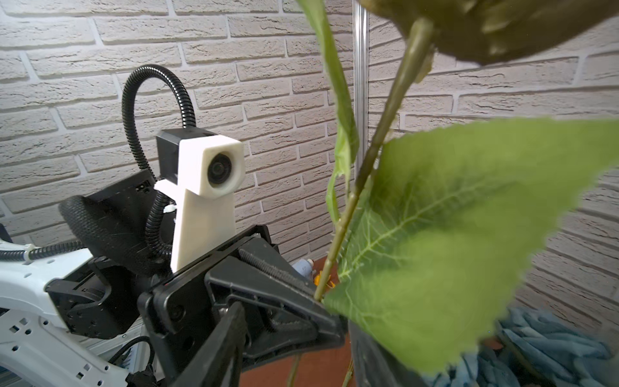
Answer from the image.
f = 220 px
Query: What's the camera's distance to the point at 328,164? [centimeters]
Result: about 78.7 cm
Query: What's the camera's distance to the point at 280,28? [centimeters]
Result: about 58.4 cm
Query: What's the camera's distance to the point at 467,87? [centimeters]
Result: about 48.3 cm
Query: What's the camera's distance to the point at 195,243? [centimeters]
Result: about 14.3 cm
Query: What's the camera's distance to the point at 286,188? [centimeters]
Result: about 73.4 cm
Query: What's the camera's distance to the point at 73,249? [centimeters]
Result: about 23.5 cm
